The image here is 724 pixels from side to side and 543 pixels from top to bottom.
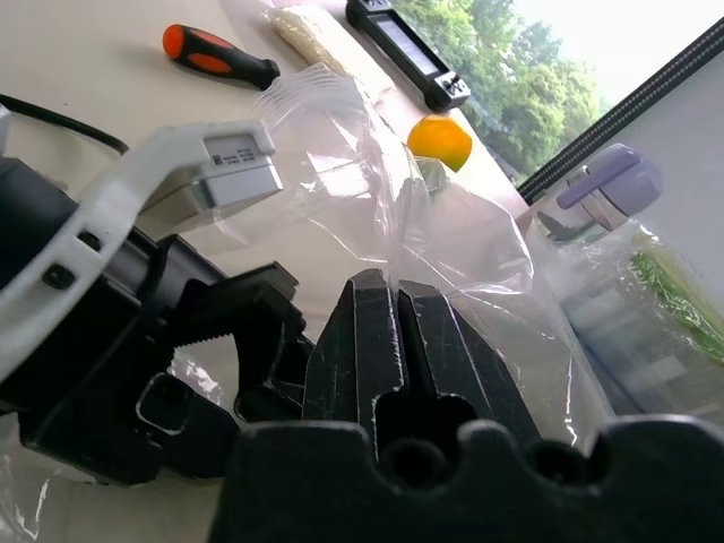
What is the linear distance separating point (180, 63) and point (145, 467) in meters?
0.267

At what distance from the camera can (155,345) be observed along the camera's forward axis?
0.124 metres

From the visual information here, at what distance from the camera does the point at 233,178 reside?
0.134 m

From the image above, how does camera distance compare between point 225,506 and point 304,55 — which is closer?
point 225,506

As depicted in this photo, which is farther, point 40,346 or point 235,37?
point 235,37

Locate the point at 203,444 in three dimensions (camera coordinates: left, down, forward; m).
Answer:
(0.049, 0.054, 0.140)

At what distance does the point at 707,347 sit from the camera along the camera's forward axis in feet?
0.944

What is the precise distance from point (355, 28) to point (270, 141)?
57.8cm

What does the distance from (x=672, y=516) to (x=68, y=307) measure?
0.342ft

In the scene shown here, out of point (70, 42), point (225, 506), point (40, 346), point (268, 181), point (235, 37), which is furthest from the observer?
point (235, 37)

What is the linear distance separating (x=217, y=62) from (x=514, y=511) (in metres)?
0.324

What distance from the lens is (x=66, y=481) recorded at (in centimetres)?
14.0

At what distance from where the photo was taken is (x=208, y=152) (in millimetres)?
125

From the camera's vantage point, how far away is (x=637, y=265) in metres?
0.300

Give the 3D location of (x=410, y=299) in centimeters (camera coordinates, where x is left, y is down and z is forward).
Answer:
(-1.0, 0.5, 8.6)

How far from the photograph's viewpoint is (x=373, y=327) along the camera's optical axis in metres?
0.075

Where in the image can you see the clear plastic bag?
(454,243)

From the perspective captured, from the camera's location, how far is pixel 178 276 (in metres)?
0.131
